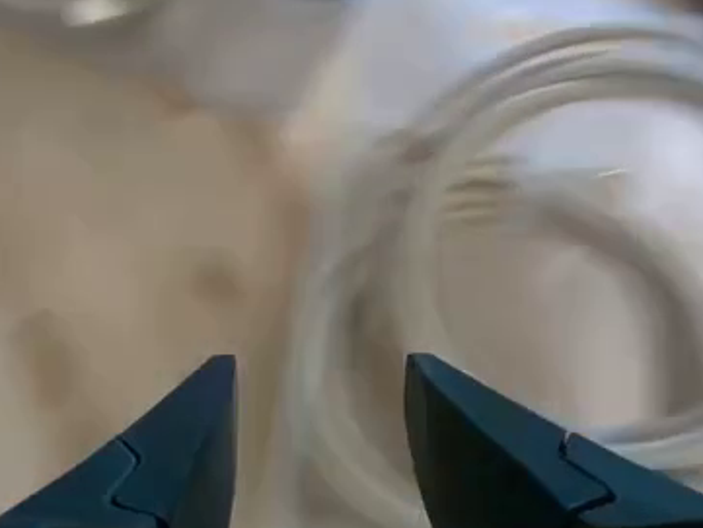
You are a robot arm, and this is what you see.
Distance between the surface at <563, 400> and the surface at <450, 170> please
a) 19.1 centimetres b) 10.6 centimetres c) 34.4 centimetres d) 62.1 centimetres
b) 10.6 centimetres
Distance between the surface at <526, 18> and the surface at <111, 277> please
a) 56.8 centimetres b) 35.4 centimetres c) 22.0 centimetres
c) 22.0 centimetres
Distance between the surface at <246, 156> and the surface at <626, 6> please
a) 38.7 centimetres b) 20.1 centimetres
b) 20.1 centimetres
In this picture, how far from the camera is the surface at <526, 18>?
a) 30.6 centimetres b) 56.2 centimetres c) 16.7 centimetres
a) 30.6 centimetres
